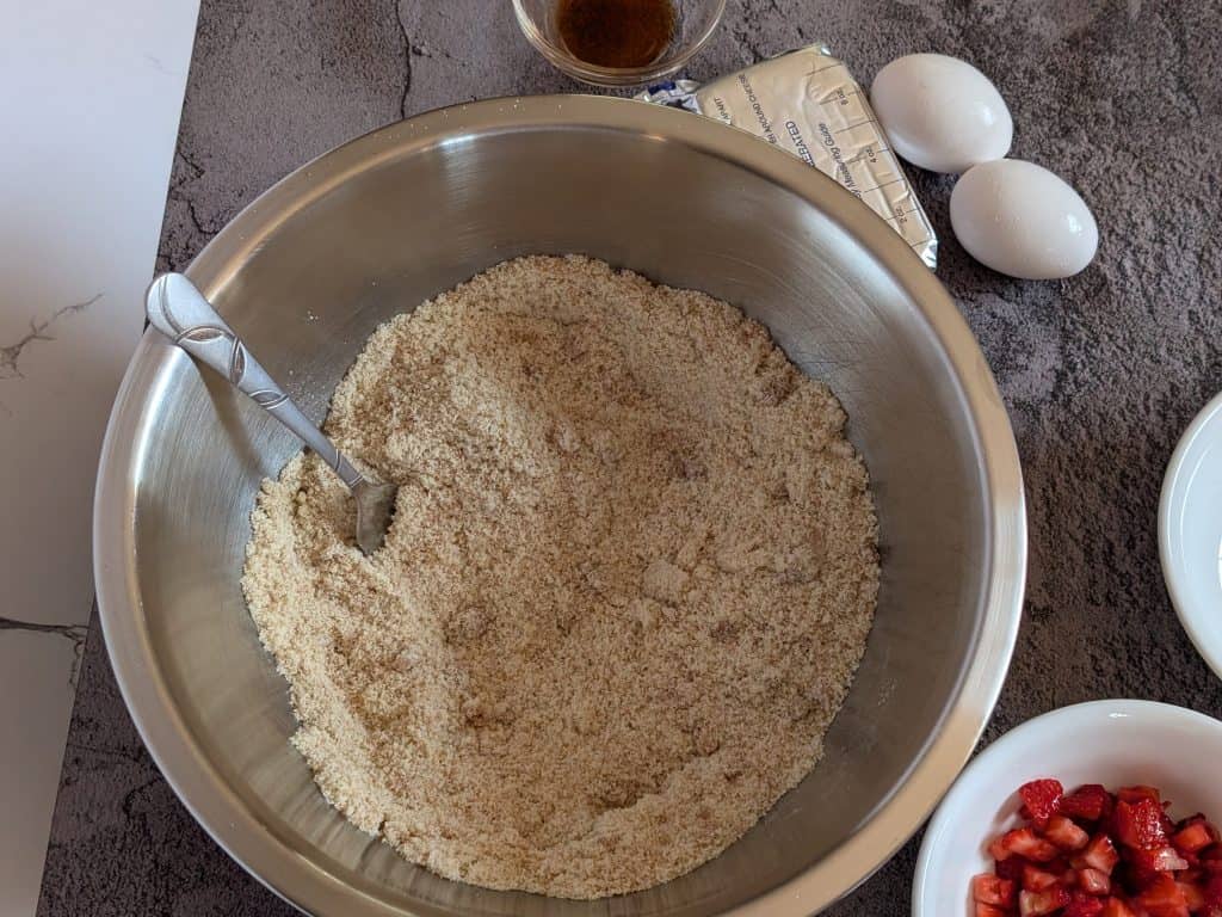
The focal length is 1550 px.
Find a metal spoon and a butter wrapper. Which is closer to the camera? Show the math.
Metal spoon: at (254, 382), depth ≈ 50.3 cm
Butter wrapper: at (813, 129), depth ≈ 62.1 cm
Depths: 50.3 < 62.1
Answer: metal spoon
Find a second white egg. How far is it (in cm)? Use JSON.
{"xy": [1023, 220], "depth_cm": 59.4}
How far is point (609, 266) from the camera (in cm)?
58.7
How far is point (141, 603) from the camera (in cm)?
49.2
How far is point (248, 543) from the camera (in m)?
0.552
